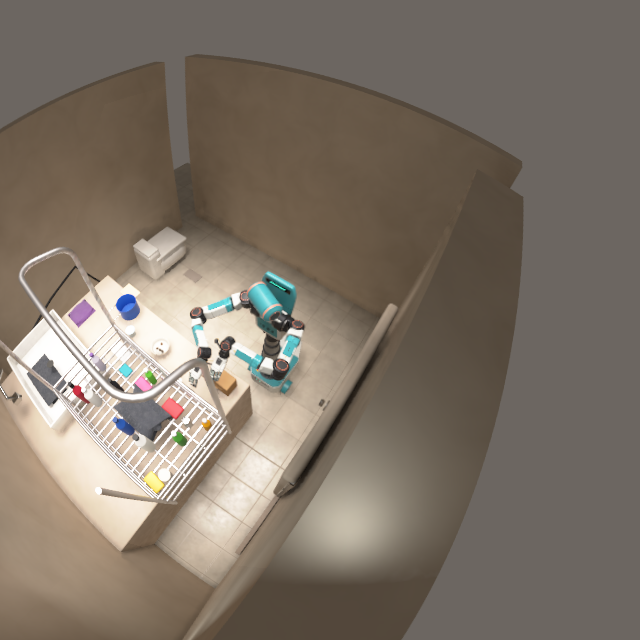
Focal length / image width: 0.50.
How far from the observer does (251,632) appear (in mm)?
348

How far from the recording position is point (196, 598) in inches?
57.02

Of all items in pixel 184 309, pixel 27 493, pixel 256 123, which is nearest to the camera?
pixel 27 493

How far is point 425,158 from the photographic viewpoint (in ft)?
6.876

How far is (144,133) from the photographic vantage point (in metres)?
2.532

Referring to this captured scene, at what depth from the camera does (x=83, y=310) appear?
2.228 m

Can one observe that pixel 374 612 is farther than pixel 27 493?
No

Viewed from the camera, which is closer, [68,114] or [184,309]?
[68,114]

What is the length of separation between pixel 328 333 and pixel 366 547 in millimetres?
2944

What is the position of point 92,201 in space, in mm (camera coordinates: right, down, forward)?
(-2253, -1174, 2445)

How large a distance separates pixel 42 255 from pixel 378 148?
2.360 m

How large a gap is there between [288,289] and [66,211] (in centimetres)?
238.8

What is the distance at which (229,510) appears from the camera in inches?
88.97

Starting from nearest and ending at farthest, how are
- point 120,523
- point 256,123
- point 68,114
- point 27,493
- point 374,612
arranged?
point 374,612, point 27,493, point 120,523, point 68,114, point 256,123

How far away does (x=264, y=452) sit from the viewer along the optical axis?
2.602 metres

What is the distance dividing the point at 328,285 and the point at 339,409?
2586 millimetres

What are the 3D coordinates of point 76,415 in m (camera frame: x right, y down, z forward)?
(-1.501, 0.589, 1.503)

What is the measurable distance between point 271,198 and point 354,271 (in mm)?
1185

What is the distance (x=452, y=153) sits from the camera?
1.954 metres

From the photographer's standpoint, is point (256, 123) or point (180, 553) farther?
point (256, 123)

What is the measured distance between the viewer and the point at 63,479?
150.4cm

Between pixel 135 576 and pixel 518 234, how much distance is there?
2665 mm

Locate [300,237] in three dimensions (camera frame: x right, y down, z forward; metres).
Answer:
(-0.213, -0.901, 3.399)
